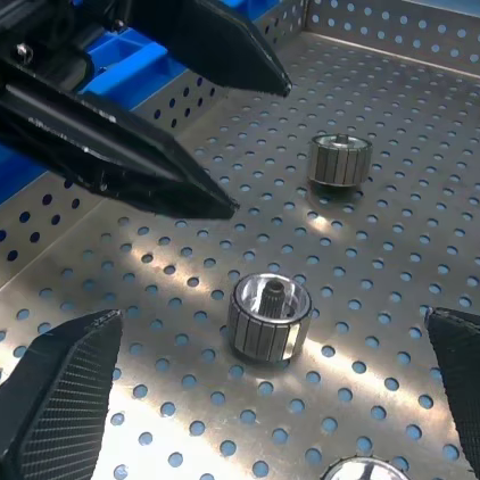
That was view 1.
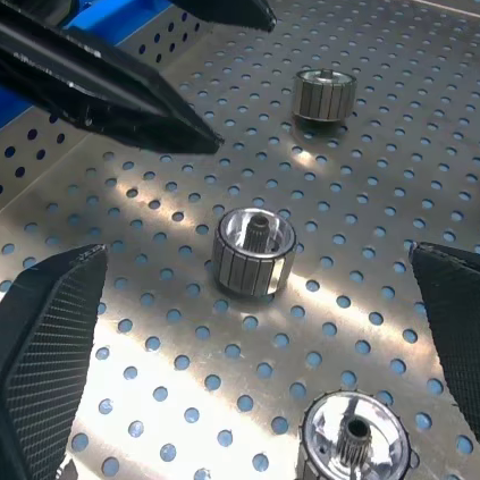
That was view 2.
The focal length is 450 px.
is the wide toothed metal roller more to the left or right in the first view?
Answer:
right
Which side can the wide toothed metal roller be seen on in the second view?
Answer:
right
